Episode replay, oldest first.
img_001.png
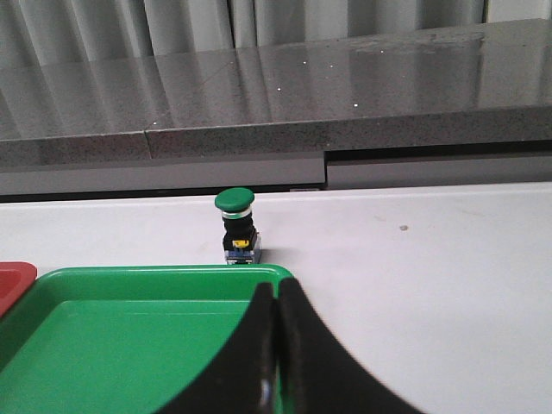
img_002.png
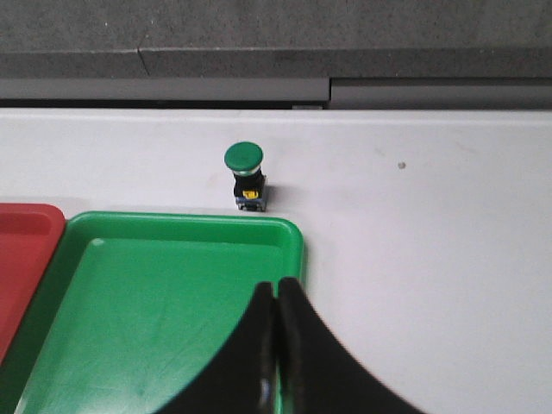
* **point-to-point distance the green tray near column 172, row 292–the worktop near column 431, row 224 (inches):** 10.6
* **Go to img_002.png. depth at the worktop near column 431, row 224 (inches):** 17.2
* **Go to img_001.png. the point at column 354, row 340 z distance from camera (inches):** 13.1
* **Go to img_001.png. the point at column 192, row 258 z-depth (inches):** 18.0
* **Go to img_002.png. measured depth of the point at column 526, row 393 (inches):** 13.2
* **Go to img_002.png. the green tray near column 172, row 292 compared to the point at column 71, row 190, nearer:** green tray near column 172, row 292
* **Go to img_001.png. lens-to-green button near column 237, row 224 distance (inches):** 15.8
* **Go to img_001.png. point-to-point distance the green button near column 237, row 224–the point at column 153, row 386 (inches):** 6.0
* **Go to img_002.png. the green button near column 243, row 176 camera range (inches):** 16.5
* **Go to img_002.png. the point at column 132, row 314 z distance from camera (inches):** 16.0
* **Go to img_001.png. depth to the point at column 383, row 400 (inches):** 2.5
